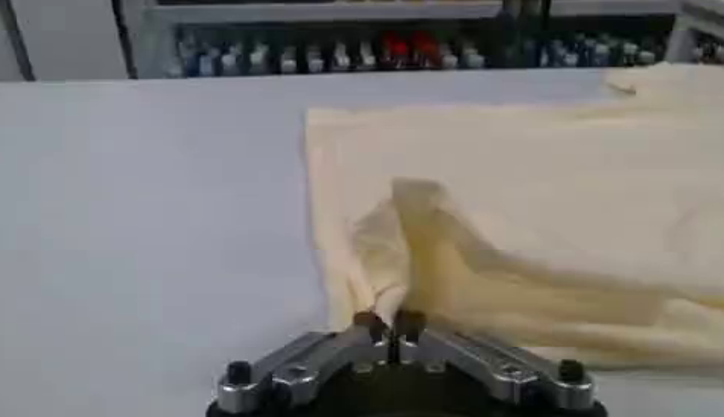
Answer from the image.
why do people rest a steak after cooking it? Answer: Resting helps the meat hold on to its juices when you cut it.
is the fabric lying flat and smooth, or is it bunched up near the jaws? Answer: bunched up near the jaws
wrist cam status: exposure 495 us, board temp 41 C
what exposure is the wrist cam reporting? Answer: 495 us
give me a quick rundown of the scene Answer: A pale yellow piece of fabric is spread over the right side of a white table, with metal gripper jaws at the bottom edge. The left side of the table is clear. Behind it are shelves with rows of what look like bottles, a couple with red on them.
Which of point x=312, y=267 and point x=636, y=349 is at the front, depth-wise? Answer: point x=636, y=349
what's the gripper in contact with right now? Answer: pale yellow cloth
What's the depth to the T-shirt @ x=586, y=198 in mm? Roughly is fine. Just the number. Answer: 345
